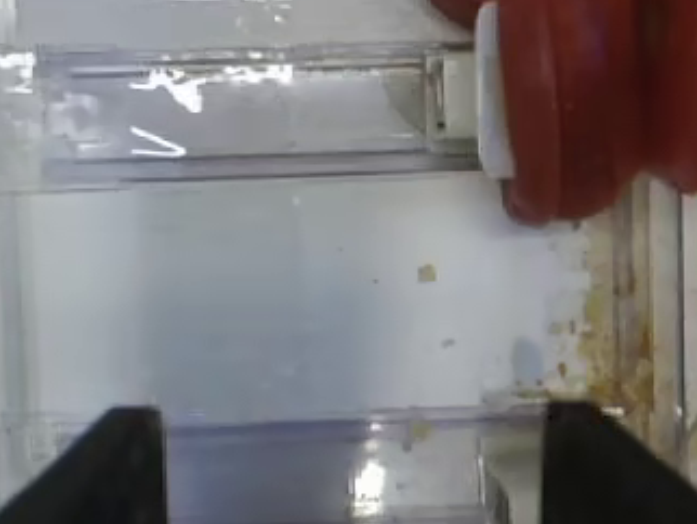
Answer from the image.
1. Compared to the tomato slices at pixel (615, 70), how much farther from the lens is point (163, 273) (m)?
Roughly 0.058 m
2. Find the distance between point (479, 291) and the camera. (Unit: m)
Roughly 0.294 m
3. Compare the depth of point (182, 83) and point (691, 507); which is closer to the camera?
Point (691, 507)
